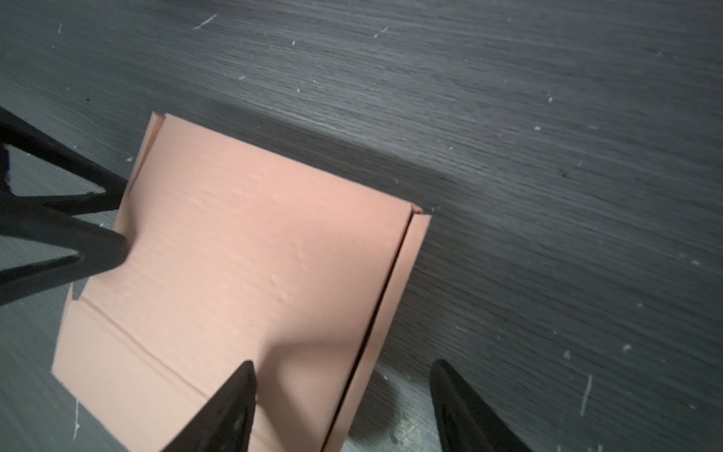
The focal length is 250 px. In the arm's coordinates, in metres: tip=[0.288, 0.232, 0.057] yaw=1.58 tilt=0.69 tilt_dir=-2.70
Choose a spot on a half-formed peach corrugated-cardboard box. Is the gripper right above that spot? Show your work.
Half-formed peach corrugated-cardboard box: at (264, 270)
Going straight down, the gripper lands at: (342, 372)
Offset right in the picture ≈ -0.034 m
Offset up in the picture ≈ 0.035 m
Picture right, in the arm's axes = (cos(yaw), sin(yaw)) = (cos(1.58), sin(1.58)) = (-0.009, 1.000)
Picture up, in the arm's axes = (-sin(yaw), cos(yaw)) = (-1.000, -0.009)
Move = offset right × picture right + offset up × picture up = -0.034 × (-0.009, 1.000) + 0.035 × (-1.000, -0.009) = (-0.035, -0.034) m
Target = tip + move = (0.288, 0.232) + (-0.035, -0.034) = (0.253, 0.198) m
Length of the move = √((-0.035)² + (-0.034)²) = 0.049 m
Lined up (within 0.02 m)? 0.049 ≥ 0.02, so no
